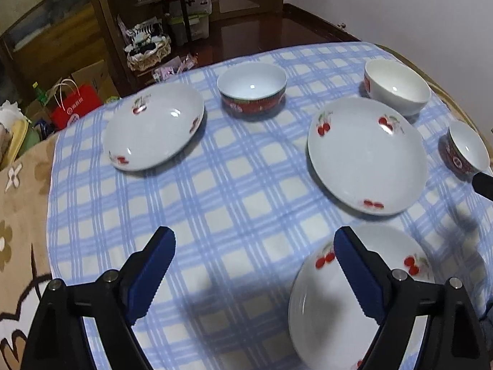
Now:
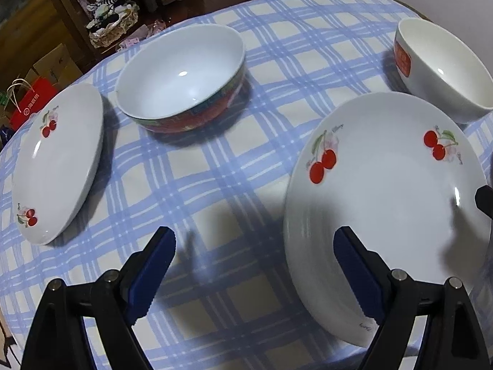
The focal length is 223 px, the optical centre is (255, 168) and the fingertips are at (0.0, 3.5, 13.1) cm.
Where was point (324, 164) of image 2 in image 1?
[324, 128]
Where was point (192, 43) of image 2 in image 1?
[256, 72]
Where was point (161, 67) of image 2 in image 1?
[239, 81]
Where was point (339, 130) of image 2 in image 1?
[331, 114]
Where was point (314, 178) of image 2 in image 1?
[320, 133]
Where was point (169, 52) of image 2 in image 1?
[243, 75]
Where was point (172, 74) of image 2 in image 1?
[246, 85]
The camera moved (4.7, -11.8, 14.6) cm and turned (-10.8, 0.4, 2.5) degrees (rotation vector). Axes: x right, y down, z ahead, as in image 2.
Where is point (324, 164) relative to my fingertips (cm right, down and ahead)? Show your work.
Match in image 1: (324, 128)
Lens distortion: too large to triangulate
Depth ≈ 14.9 cm
Right of the camera ≈ 4.8 cm
Down from the camera ≈ -0.3 cm
Offset = (right, down, depth) - fingertips = (4.8, -0.3, 14.9) - (0.0, 3.5, 13.1) = (4.8, -3.8, 1.8) cm
If I closed now, would that point be between the fingertips? no
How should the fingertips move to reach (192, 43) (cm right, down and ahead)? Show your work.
Match in image 1: (256, 72)
Lens distortion: too large to triangulate
Depth ≈ 17.5 cm
Right of the camera ≈ -5.8 cm
Down from the camera ≈ -11.6 cm
Offset = (right, down, depth) - fingertips = (-5.8, -11.6, 17.5) - (0.0, 3.5, 13.1) = (-5.8, -15.1, 4.4) cm
If I closed now, would that point be between the fingertips? no
